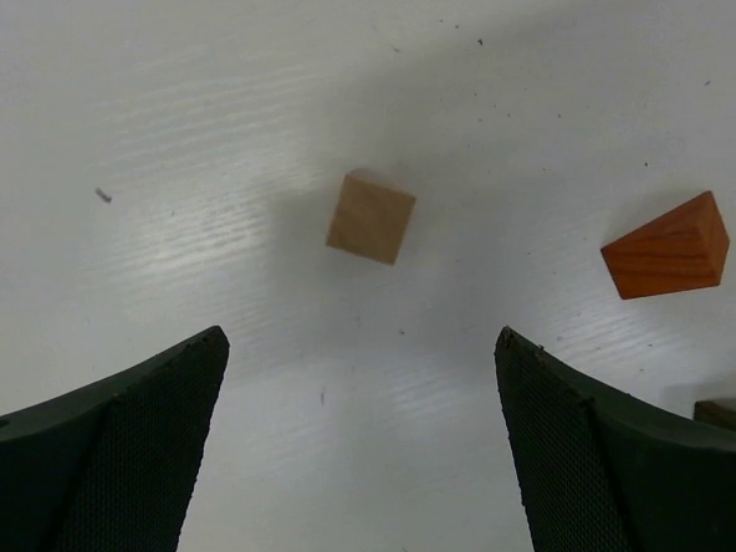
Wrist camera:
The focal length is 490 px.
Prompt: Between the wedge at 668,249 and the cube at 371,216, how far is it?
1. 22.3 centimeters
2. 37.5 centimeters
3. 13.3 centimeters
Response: 3.

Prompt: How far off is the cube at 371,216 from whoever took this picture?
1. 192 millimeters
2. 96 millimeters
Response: 1.

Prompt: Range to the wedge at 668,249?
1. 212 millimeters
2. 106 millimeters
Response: 1.

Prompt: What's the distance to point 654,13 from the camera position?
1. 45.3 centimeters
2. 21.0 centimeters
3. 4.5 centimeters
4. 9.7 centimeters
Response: 2.

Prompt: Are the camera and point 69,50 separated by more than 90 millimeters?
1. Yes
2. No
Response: 1.

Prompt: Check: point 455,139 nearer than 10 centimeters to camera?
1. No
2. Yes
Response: 1.

